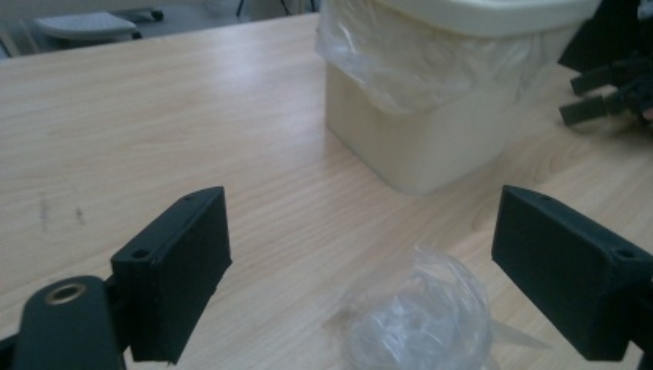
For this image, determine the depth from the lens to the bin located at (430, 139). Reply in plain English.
The camera sees the bin located at (430, 139) at a depth of 24.5 centimeters.

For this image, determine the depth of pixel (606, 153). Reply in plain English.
The camera sees pixel (606, 153) at a depth of 35.7 centimeters.

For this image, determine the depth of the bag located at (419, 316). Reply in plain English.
The camera sees the bag located at (419, 316) at a depth of 19.7 centimeters.

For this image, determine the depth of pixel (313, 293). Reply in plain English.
The camera sees pixel (313, 293) at a depth of 21.5 centimeters.

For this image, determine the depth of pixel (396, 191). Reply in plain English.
The camera sees pixel (396, 191) at a depth of 28.9 centimeters.

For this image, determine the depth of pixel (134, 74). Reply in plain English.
The camera sees pixel (134, 74) at a depth of 39.1 centimeters.

